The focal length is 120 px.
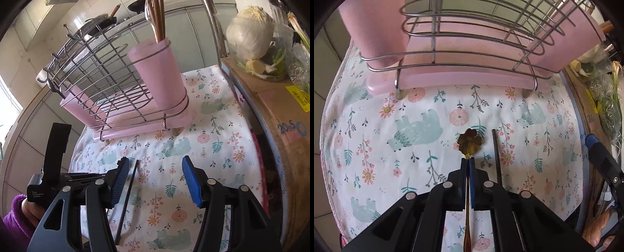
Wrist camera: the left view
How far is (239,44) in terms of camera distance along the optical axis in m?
0.167

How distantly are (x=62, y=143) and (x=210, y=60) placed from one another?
38.04 inches

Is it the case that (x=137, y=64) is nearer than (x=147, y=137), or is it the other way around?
(x=137, y=64)

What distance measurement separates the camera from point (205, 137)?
20.3 centimetres

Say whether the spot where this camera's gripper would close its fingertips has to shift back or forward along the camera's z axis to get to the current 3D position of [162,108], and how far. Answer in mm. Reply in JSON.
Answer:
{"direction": "forward", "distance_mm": 75}

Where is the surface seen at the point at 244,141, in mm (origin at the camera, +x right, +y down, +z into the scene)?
(148, 22, 157)

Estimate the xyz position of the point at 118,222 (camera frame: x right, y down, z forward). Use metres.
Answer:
(-0.070, 0.178, 0.164)

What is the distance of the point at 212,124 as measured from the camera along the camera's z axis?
21.2cm

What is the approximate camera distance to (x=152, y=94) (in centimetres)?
18.8

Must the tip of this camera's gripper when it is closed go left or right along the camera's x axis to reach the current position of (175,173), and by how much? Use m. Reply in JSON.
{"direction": "right", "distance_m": 0.032}

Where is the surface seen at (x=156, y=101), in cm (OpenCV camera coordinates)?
(0.1, -4.4, 20.0)

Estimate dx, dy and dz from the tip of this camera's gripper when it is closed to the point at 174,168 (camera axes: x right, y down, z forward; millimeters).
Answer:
(31, 33, 68)

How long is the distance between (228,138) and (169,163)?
0.115 meters

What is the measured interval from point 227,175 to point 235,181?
18 mm

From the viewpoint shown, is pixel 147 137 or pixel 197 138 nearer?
pixel 197 138

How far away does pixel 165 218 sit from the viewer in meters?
0.148

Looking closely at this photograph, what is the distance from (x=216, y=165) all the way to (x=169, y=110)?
12.3cm

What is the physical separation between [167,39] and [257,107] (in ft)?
0.680

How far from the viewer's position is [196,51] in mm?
690

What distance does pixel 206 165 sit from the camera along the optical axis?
17.5 cm

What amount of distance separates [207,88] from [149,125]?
0.170 meters

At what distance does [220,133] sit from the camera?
195mm

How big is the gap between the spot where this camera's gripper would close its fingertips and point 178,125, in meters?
0.102

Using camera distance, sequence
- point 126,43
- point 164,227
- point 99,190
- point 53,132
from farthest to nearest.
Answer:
point 126,43
point 164,227
point 53,132
point 99,190

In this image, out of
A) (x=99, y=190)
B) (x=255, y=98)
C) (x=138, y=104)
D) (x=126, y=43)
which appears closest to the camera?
(x=99, y=190)

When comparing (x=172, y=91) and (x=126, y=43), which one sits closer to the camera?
(x=172, y=91)

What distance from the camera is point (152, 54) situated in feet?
0.399
